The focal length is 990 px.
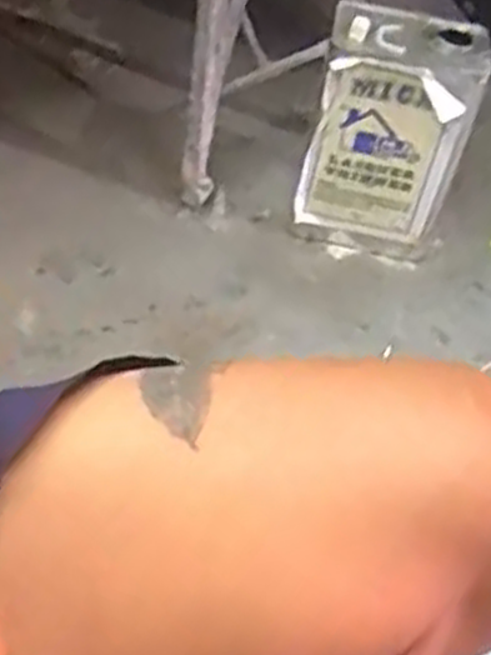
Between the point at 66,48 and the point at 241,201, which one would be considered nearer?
the point at 241,201

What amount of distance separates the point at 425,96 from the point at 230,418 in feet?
2.051

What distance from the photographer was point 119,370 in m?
0.433

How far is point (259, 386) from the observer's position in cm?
41.9

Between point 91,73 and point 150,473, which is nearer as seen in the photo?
point 150,473

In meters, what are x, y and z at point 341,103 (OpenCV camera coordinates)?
(0.096, -0.223, 0.979)

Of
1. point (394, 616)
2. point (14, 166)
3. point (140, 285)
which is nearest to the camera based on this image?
point (394, 616)

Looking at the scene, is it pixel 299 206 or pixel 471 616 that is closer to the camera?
pixel 471 616

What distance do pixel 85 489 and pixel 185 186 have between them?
0.749m

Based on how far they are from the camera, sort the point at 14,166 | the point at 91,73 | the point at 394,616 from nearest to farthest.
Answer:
the point at 394,616 < the point at 14,166 < the point at 91,73

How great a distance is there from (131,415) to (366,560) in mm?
108

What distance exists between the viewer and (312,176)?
1031mm

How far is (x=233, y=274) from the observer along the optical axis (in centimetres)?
105.0

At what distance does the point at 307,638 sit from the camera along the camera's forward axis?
37.4 cm

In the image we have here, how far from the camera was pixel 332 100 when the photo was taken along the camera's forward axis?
0.984 m

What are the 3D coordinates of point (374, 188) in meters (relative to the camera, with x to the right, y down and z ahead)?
(0.133, -0.144, 1.027)

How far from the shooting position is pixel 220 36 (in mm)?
946

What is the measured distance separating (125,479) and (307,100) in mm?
947

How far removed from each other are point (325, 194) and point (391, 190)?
6.8 centimetres

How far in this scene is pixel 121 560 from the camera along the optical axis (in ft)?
1.228

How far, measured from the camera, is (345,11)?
973 millimetres

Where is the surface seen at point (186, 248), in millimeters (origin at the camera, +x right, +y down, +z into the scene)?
(-63, -85, 1063)

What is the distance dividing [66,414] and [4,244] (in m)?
0.666
